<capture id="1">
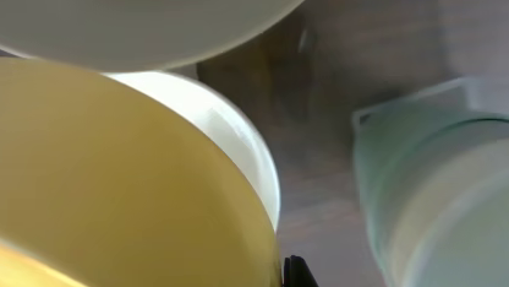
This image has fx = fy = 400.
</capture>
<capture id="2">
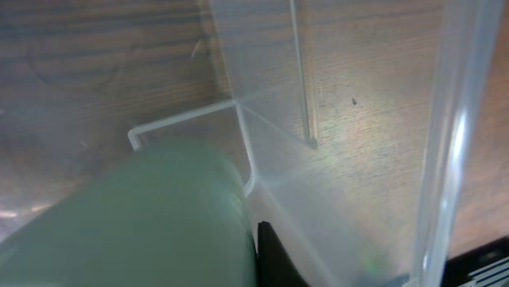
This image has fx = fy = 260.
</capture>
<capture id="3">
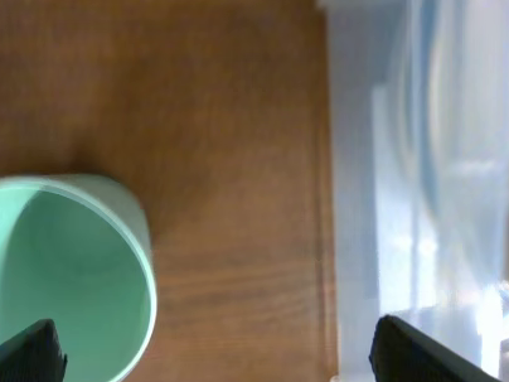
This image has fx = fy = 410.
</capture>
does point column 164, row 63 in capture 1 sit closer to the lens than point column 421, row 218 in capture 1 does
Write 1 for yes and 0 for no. 0
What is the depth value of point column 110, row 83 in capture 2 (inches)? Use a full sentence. The estimated depth of point column 110, row 83 in capture 2 from the camera is 6 in.
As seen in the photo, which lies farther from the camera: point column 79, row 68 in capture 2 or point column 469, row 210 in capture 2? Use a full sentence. In terms of distance to the camera, between point column 79, row 68 in capture 2 and point column 469, row 210 in capture 2 the larger belongs to point column 469, row 210 in capture 2.
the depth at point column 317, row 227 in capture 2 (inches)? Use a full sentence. Point column 317, row 227 in capture 2 lies at roughly 10 in from the camera.
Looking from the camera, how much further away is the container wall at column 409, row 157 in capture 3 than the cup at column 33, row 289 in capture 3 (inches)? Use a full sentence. Relative to the cup at column 33, row 289 in capture 3, the container wall at column 409, row 157 in capture 3 is further back by 2 in.
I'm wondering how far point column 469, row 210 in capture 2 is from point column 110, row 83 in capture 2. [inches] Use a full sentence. The straight-line distance between point column 110, row 83 in capture 2 and point column 469, row 210 in capture 2 is 16 in.
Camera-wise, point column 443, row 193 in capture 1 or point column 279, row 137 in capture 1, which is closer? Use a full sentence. Comparing point column 443, row 193 in capture 1 with point column 279, row 137 in capture 1, the nearer to the camera is point column 443, row 193 in capture 1.
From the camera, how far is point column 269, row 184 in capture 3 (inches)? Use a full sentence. Point column 269, row 184 in capture 3 has a depth from the camera of 9 in.
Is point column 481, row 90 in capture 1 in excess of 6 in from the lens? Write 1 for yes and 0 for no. 1
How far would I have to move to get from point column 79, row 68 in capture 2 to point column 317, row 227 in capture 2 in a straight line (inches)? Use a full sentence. The distance separating point column 79, row 68 in capture 2 and point column 317, row 227 in capture 2 is roughly 9 in.
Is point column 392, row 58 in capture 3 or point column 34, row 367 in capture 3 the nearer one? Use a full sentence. Between point column 392, row 58 in capture 3 and point column 34, row 367 in capture 3, the one that comes first in depth is point column 34, row 367 in capture 3.
